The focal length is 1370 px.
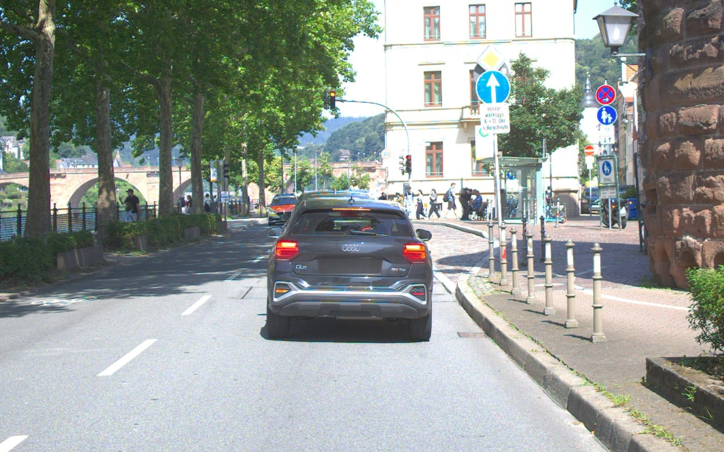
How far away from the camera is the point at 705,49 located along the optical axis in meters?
17.2

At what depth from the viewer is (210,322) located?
16.7 meters

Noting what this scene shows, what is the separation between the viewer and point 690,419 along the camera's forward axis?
27.3 ft

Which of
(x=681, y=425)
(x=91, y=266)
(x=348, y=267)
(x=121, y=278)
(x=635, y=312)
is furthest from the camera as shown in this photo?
(x=91, y=266)

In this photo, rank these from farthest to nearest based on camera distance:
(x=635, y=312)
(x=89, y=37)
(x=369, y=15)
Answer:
(x=369, y=15) > (x=89, y=37) > (x=635, y=312)

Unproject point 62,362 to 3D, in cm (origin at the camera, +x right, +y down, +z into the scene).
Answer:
(-286, 130, 1312)

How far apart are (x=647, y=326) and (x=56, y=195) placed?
1970 centimetres

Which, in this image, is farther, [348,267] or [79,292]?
[79,292]

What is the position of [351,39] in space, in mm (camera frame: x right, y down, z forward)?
(-436, -8154, 60508)

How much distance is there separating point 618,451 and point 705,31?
33.0ft

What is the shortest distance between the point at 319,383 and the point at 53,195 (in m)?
20.8

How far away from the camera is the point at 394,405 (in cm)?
1029

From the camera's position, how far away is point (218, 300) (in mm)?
19877

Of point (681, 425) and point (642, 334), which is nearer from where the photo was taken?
point (681, 425)

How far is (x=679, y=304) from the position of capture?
631 inches

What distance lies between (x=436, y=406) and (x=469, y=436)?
119 cm

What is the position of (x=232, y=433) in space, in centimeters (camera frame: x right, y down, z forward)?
(-85, 135, 902)

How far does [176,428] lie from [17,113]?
43.2 m

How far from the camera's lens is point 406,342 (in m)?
14.7

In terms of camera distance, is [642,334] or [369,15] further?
[369,15]

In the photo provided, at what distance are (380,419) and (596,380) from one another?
1.83 m

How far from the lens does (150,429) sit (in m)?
9.13

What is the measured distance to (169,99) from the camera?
6090 cm
